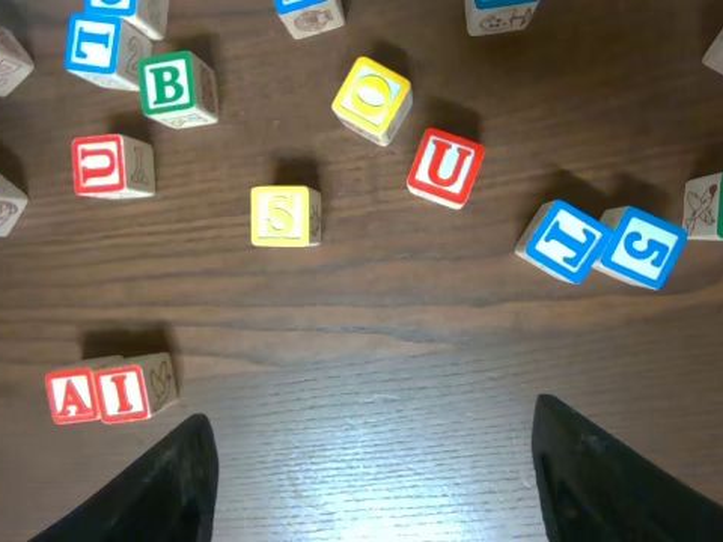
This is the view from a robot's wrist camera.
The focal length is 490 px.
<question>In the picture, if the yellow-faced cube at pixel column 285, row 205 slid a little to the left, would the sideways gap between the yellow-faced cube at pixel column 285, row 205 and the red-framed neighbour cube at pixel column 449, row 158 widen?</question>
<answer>yes</answer>
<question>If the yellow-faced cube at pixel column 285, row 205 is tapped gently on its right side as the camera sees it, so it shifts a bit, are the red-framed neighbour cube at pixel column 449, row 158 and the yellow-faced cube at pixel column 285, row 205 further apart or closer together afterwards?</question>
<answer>further apart</answer>
